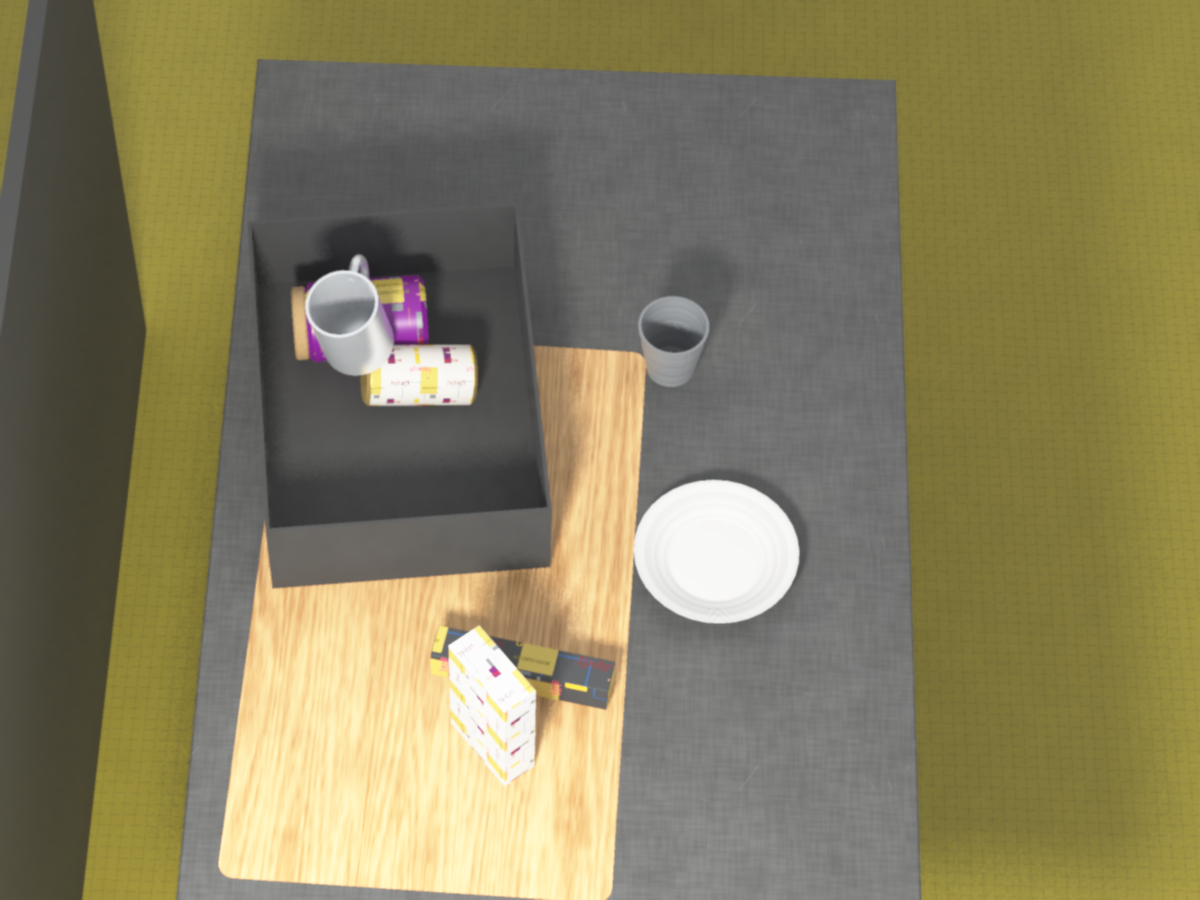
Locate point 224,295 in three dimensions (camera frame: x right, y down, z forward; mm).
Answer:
(-508, -209, 4517)

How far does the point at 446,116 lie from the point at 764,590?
0.733 m

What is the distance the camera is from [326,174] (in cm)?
387.9

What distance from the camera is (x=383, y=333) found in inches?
141.73

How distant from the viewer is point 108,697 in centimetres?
419.2

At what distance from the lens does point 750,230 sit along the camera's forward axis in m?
3.852

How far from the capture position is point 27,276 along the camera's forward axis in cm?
349.1

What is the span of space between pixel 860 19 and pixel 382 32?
68.5 centimetres

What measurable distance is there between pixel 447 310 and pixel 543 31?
42.90 inches

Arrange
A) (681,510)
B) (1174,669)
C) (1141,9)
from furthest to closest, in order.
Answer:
(1141,9)
(1174,669)
(681,510)

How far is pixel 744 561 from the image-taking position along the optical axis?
3.615 metres

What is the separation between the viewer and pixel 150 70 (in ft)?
15.475

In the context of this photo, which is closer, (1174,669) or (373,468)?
(373,468)

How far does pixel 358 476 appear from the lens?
3.660 meters

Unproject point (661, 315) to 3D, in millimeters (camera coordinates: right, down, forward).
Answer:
(68, -150, 3717)

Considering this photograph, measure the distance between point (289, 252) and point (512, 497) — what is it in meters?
0.384

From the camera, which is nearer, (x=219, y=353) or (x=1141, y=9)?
(x=219, y=353)
